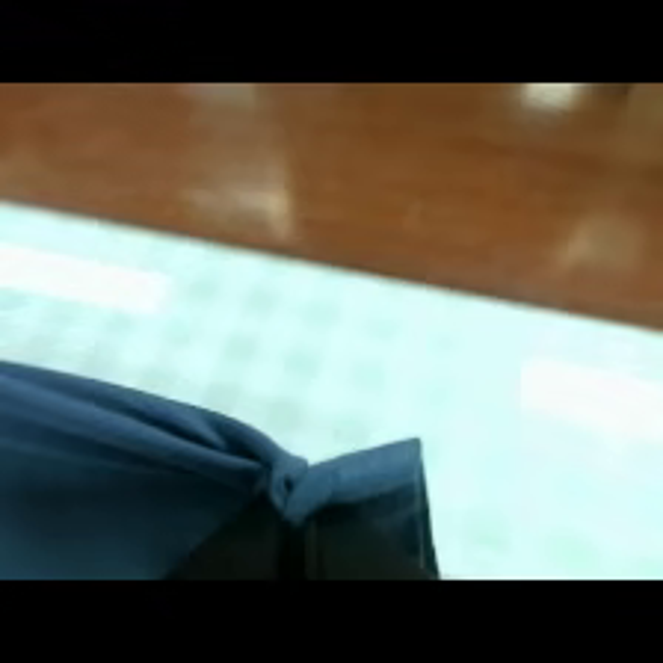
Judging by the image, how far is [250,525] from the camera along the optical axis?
15.7 cm

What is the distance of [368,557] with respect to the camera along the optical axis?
0.140m
